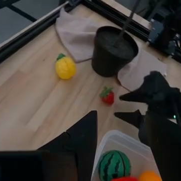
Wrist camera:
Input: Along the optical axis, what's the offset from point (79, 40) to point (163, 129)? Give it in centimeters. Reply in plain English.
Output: -42.2 cm, approximately.
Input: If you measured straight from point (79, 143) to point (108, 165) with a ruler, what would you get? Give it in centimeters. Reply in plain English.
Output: Approximately 23.8 cm.
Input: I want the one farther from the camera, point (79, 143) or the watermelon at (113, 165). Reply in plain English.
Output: It would be the watermelon at (113, 165).
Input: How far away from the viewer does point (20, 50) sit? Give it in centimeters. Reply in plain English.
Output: 42.7 cm, roughly.
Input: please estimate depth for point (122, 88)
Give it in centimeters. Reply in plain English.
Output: Approximately 46.1 cm.
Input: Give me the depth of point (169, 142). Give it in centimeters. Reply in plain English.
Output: Looks like 7.0 cm.
